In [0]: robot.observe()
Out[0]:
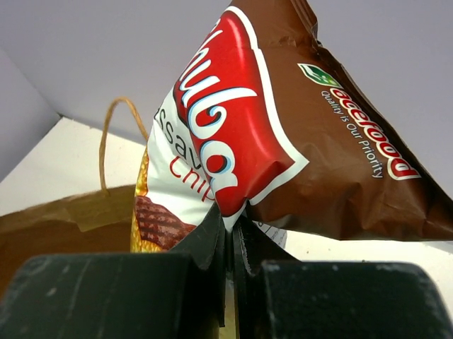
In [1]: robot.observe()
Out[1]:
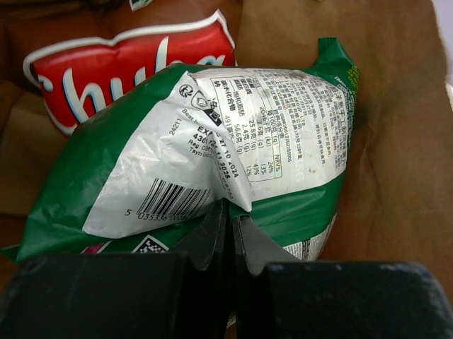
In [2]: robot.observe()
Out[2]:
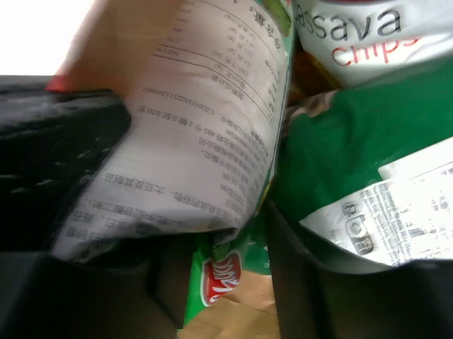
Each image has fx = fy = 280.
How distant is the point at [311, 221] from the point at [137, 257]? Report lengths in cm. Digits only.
8.5
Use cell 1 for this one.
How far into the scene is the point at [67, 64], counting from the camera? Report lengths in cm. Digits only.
13.3
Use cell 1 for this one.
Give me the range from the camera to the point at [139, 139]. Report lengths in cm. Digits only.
10.4
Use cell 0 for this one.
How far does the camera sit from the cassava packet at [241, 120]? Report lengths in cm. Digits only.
10.8
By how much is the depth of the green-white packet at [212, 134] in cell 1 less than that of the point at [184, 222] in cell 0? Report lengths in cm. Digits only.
3.7
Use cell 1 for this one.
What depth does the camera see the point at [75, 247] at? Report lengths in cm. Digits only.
10.2
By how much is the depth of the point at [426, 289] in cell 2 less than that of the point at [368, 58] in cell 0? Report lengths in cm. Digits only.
24.3
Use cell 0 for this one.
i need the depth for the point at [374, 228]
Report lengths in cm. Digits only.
10.3
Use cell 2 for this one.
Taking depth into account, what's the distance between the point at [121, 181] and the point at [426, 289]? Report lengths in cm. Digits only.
6.7
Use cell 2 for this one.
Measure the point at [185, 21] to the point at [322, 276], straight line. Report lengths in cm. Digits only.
9.6
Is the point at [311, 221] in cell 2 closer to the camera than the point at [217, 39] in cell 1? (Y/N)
Y.
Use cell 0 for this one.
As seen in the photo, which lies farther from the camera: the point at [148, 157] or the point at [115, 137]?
point at [115, 137]
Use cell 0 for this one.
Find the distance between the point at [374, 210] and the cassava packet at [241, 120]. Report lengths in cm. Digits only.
6.0
